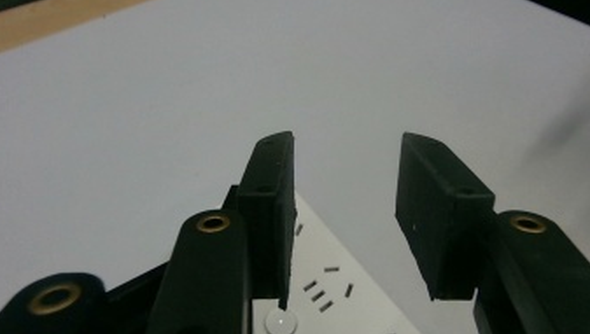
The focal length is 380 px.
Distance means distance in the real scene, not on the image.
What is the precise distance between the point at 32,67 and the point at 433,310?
14.26 inches

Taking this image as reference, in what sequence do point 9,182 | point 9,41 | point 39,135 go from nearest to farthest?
point 9,182 < point 39,135 < point 9,41

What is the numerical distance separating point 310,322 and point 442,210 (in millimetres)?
120

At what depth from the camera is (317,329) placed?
173 millimetres

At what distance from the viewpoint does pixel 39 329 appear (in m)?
0.056

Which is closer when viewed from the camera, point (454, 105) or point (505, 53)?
point (454, 105)

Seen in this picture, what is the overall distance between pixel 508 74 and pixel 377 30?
0.458 feet

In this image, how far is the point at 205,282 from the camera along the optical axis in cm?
6.2

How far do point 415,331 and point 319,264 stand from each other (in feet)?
0.184

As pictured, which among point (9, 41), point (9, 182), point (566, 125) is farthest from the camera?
point (9, 41)

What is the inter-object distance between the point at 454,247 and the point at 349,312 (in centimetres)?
11.7

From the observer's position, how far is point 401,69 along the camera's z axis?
360 millimetres

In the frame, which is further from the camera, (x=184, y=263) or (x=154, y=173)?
(x=154, y=173)

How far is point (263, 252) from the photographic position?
8.4 cm

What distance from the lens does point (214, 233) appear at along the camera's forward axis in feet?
0.248

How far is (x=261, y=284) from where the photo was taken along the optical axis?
0.282 feet

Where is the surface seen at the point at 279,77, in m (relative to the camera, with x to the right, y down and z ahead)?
(-0.013, -0.079, 0.341)

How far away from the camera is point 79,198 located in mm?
250

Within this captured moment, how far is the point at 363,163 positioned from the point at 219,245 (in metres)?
0.220

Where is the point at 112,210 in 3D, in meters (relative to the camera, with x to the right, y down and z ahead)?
(-0.114, 0.028, 0.246)

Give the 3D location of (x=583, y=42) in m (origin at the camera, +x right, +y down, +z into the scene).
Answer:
(0.328, -0.141, 0.412)

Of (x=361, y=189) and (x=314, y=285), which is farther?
(x=361, y=189)

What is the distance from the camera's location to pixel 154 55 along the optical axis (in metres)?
0.354
